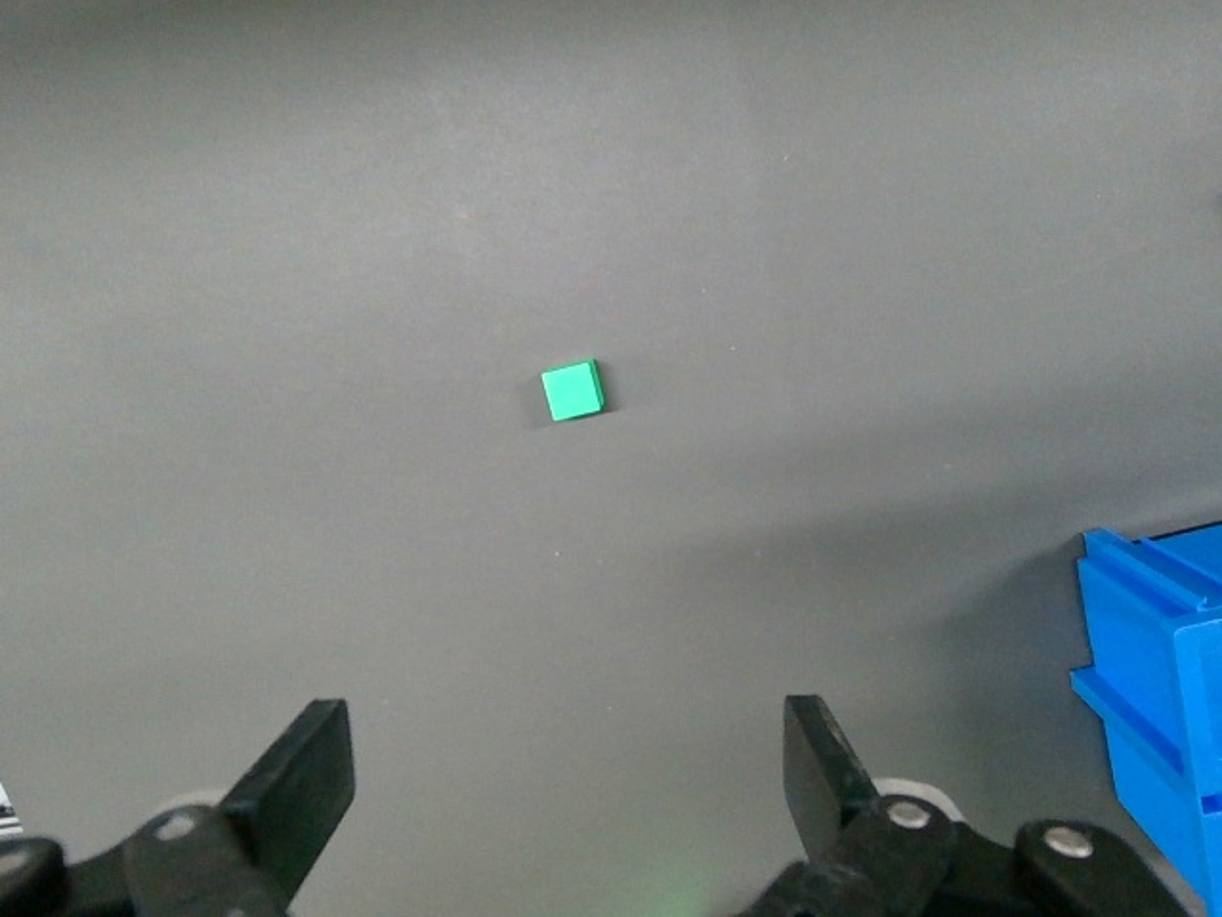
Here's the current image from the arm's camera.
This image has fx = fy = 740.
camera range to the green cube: 550 millimeters
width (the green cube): 44 millimeters
